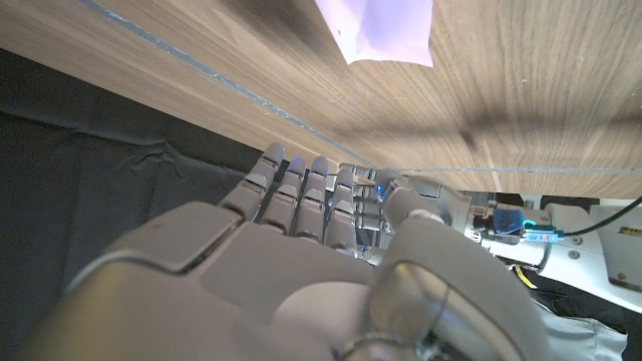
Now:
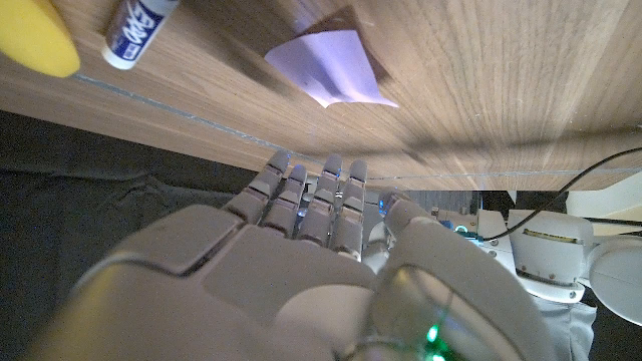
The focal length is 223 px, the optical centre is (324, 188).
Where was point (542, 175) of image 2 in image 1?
[577, 175]
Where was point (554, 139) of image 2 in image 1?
[606, 121]
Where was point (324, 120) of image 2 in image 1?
[352, 84]
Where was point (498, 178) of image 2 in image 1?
[526, 176]
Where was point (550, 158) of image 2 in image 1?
[593, 150]
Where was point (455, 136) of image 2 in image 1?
[492, 112]
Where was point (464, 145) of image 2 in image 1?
[499, 126]
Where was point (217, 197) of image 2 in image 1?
[230, 174]
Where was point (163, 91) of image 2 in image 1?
[189, 37]
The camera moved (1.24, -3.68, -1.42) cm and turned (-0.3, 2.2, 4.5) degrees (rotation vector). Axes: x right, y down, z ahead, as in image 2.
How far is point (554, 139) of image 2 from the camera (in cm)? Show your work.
Match in image 1: (606, 121)
Lens distortion: small
Without the rotation = (606, 121) rotated by (0.3, -2.2, -4.5) degrees = (579, 102)
Shift in y = 102 - 139 = -37 px
Pixels from centre = 102 - 188 = -86 px
Depth = (focal length * move down - pixels from centre * move ahead) / shift = (223 * (-3.68) - (-86) * (-1.42)) / (-37) = (-820.64 - 122.12) / (-37) = -942.76 / (-37) = 25.5 cm
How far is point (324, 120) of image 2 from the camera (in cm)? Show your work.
Match in image 1: (352, 84)
Lens distortion: small, but non-square pixels can throw off triangulation
Depth ≈ 26.4 cm
